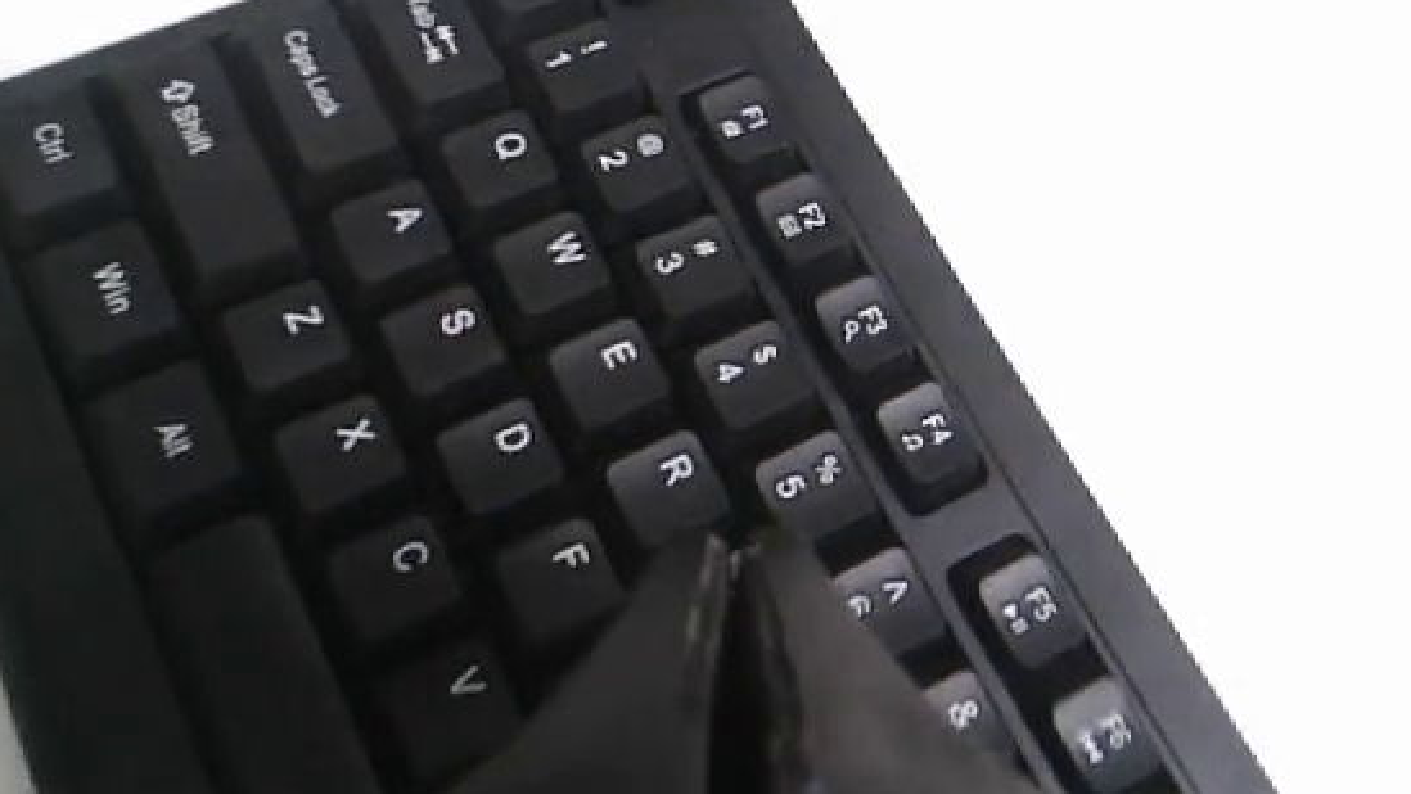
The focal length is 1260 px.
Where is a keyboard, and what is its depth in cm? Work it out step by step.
Pixel: (350, 307)
Endpoints: (30, 764), (1044, 425)
Size in pixels = √((1044 - 30)² + (764 - 425)²) = 1069 px
Physical size ≈ 14.4 cm
Distance = focal length × physical size / size in pixels = 1260 × 14.4 / 1069 = 17.0 cm
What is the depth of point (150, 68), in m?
0.19
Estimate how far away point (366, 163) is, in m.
0.19
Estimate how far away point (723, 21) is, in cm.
20.8
